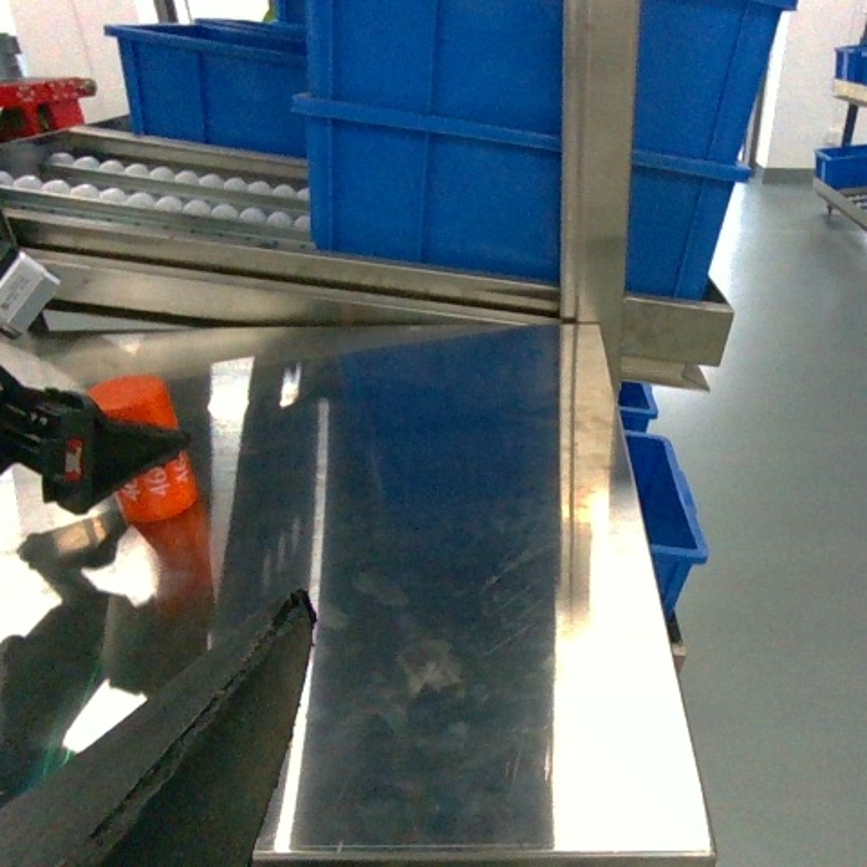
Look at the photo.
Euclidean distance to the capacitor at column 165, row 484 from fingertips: 42.8 centimeters
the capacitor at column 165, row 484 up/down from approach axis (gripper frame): down 17.7 centimeters
